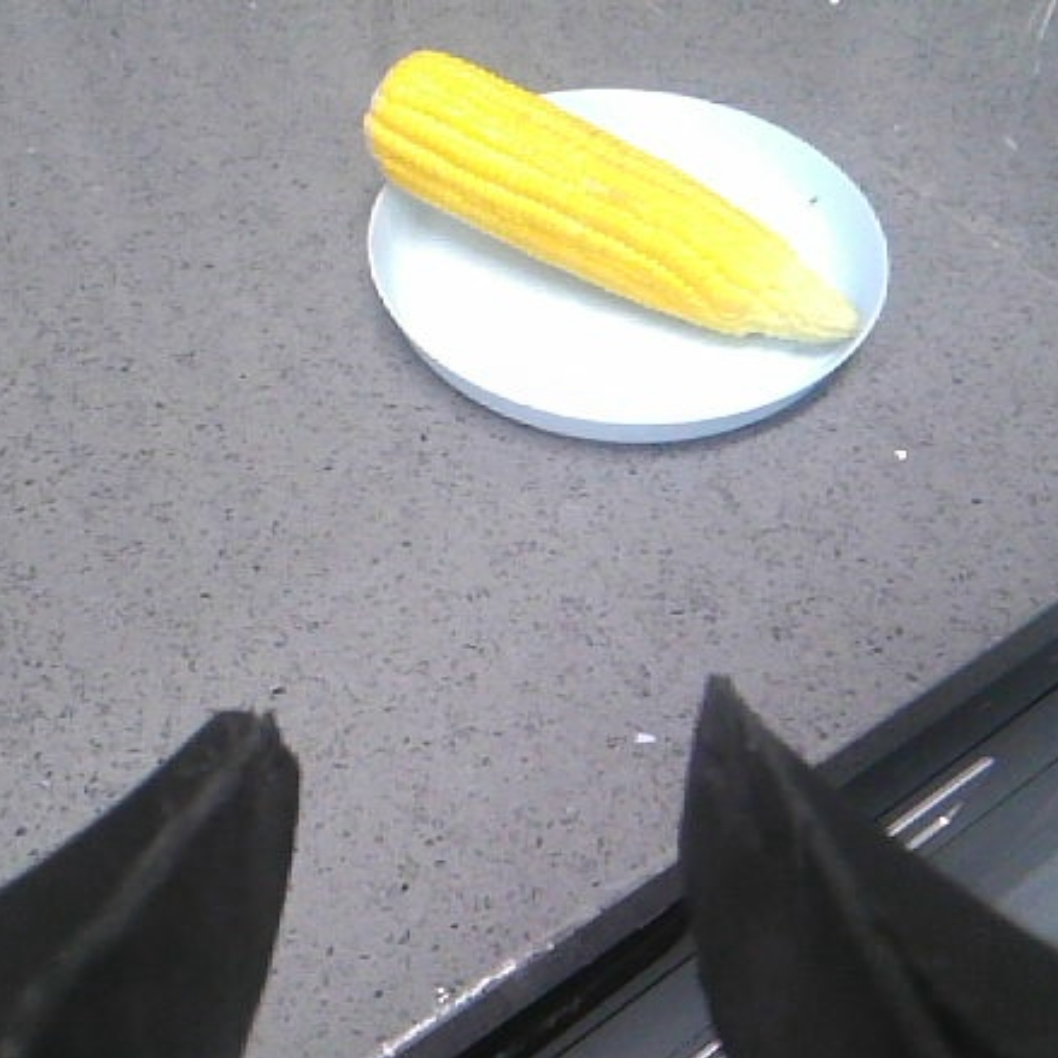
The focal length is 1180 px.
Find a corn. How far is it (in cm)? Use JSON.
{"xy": [471, 143], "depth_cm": 39.9}
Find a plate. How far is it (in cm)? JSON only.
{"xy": [562, 355], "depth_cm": 40.7}
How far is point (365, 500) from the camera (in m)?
0.37
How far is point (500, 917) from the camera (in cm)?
29.2
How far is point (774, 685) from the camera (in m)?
0.33
